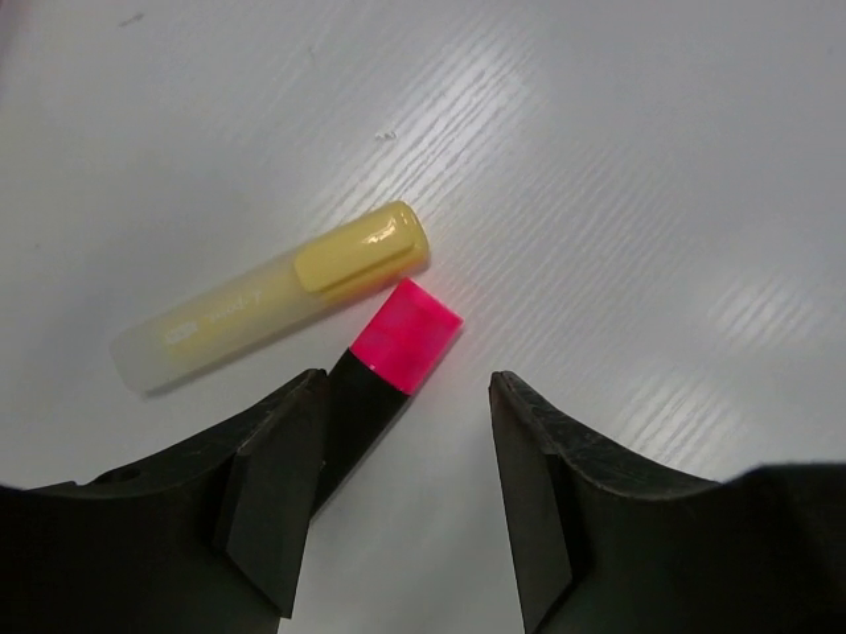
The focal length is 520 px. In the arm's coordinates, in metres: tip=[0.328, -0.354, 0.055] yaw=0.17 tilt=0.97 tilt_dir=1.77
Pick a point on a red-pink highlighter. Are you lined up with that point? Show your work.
Red-pink highlighter: at (403, 342)
Spot straight below the gripper: (412, 378)
Error right in the picture ≈ -0.002 m
Error up in the picture ≈ 0.013 m
Picture right, in the arm's axes = (cos(yaw), sin(yaw)) = (cos(0.17), sin(0.17)) = (0.986, 0.169)
Picture up, in the arm's axes = (-sin(yaw), cos(yaw)) = (-0.169, 0.986)
Move = error right × picture right + error up × picture up = -0.002 × (0.986, 0.169) + 0.013 × (-0.169, 0.986) = (-0.004, 0.012) m
Target = tip + move = (0.328, -0.354) + (-0.004, 0.012) = (0.324, -0.342) m
Length of the move = √((-0.004)² + 0.012²) = 0.013 m
Lined up (within 0.02 m)? 0.013 < 0.02, so yes
